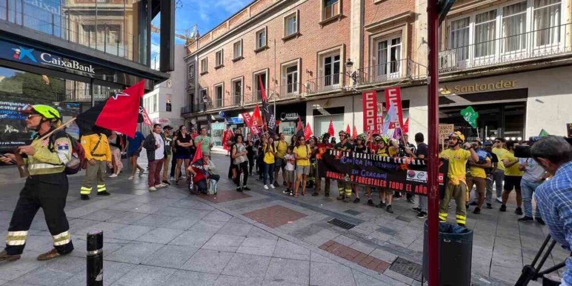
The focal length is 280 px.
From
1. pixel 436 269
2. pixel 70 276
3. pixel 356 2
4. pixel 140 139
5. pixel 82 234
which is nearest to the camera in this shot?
pixel 436 269

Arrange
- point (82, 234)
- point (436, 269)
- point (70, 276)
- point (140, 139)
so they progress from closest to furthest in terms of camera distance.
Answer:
point (436, 269), point (70, 276), point (82, 234), point (140, 139)

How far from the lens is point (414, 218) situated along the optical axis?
6156 mm

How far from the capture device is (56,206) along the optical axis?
364cm

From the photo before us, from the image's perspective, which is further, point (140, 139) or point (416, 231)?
point (140, 139)

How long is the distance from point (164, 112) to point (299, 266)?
35577 mm

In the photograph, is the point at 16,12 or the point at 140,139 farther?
the point at 140,139

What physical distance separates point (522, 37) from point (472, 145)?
777 centimetres

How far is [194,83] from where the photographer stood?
112 ft

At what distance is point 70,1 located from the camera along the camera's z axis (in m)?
9.83

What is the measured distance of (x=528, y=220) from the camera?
604 cm

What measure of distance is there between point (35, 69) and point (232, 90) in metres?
19.7

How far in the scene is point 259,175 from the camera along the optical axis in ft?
36.2

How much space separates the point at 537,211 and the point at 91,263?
26.2 ft

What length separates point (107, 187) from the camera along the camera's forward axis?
8.25m

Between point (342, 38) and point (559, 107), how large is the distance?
448 inches

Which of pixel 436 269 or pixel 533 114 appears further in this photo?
pixel 533 114

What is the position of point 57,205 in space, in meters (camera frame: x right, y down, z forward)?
(-2.96, 0.80, 3.65)

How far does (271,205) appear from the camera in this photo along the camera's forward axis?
6.82 m

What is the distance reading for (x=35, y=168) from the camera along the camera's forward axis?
3.55 m

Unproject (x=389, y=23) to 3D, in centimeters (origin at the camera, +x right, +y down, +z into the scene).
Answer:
(569, -661, 1552)

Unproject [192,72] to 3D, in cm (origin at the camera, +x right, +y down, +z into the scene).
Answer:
(-1158, -875, 3488)

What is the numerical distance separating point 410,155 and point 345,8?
1363cm
